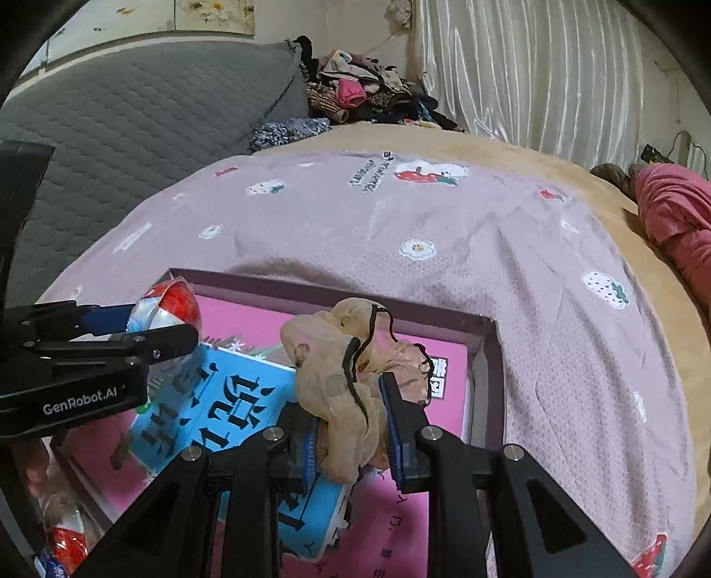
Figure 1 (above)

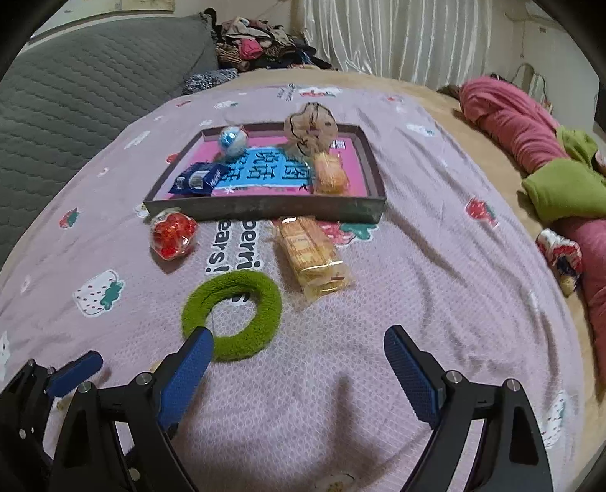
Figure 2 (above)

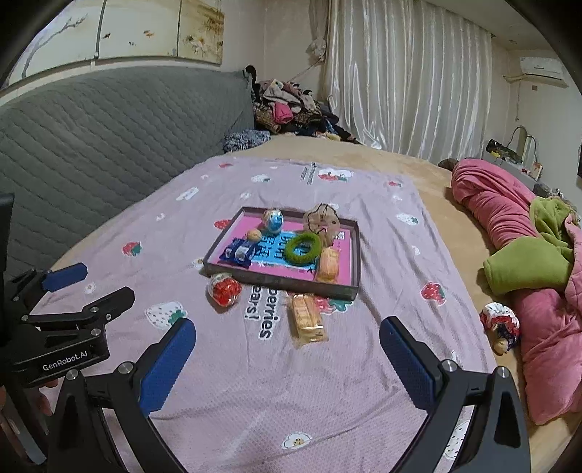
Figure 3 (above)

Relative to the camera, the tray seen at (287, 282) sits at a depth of forty centimetres.
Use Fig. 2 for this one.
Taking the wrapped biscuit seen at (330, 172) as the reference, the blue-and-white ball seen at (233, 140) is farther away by five centimetres.
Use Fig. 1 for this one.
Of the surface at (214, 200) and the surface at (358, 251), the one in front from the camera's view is the surface at (358, 251).
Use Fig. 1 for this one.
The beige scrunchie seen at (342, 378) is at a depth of nine centimetres.
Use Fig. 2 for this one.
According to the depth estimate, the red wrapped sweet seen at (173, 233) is twenty-one centimetres from the camera.
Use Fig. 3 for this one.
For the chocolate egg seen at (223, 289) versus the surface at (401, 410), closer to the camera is the surface at (401, 410).
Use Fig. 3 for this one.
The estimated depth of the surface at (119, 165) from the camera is sixty centimetres.
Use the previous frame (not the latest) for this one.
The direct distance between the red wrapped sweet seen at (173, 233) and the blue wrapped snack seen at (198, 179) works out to eleven centimetres.
